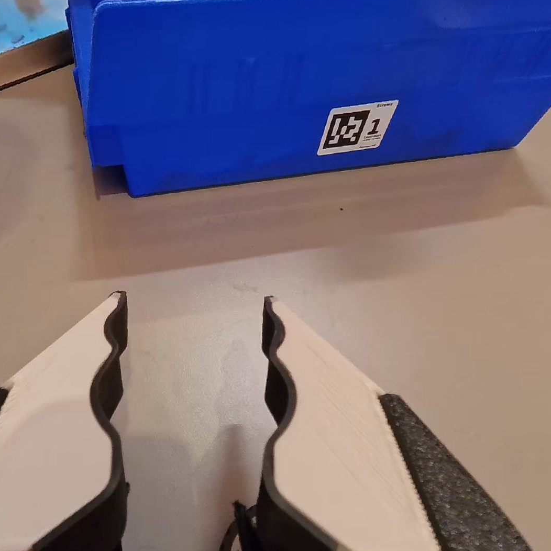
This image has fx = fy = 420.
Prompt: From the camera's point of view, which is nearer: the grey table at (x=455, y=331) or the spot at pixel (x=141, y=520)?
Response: the spot at pixel (x=141, y=520)

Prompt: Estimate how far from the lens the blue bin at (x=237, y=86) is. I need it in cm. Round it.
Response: around 22 cm

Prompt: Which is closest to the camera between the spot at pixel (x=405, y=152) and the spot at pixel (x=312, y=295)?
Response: the spot at pixel (x=312, y=295)

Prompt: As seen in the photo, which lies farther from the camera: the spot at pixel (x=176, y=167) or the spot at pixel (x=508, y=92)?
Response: the spot at pixel (x=508, y=92)

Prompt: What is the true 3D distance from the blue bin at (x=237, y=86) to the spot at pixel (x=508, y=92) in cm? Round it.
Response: around 17 cm

